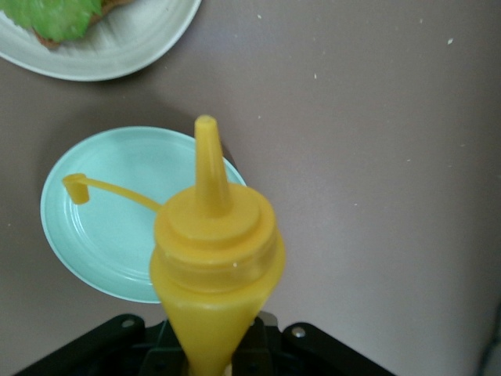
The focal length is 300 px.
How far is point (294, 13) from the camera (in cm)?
24.9
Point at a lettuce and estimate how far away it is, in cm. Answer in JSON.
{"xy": [54, 16], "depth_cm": 20.9}
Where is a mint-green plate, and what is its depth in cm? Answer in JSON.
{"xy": [102, 234], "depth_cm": 31.2}
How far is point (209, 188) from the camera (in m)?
0.089
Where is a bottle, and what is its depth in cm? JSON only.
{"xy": [215, 242], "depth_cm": 8.6}
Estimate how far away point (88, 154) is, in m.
0.264
